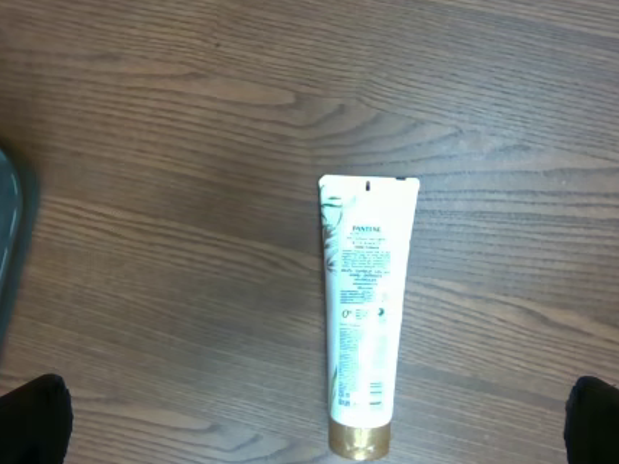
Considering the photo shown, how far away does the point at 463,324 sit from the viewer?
380 millimetres

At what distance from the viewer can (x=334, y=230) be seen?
36.4 cm

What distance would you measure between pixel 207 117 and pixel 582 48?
295mm

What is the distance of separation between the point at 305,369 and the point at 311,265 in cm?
8.9

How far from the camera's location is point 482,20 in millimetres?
359

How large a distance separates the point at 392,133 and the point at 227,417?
0.28 metres

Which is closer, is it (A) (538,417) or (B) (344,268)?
(B) (344,268)

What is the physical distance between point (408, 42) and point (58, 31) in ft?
0.93

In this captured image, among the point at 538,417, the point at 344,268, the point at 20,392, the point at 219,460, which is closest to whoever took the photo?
the point at 20,392

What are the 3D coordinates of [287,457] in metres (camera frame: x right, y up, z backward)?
(-0.019, -0.195, -0.402)

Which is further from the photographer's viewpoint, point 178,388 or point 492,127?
point 178,388

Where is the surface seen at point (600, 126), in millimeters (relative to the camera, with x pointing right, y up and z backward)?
(225, 81, -359)

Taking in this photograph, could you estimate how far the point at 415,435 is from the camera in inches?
15.41

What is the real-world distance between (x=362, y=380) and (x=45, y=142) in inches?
12.75

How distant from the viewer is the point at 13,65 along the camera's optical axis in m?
0.39

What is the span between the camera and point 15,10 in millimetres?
386

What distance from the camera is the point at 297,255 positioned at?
1.265ft

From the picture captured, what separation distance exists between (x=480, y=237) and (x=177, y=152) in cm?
25.5

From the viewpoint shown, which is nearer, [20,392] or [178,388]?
[20,392]

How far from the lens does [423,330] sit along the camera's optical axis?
1.257ft

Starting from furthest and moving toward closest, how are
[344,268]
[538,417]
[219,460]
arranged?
[219,460] → [538,417] → [344,268]

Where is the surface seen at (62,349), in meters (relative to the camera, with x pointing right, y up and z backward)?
(-0.216, -0.103, -0.410)

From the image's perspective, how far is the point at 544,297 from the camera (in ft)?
1.22
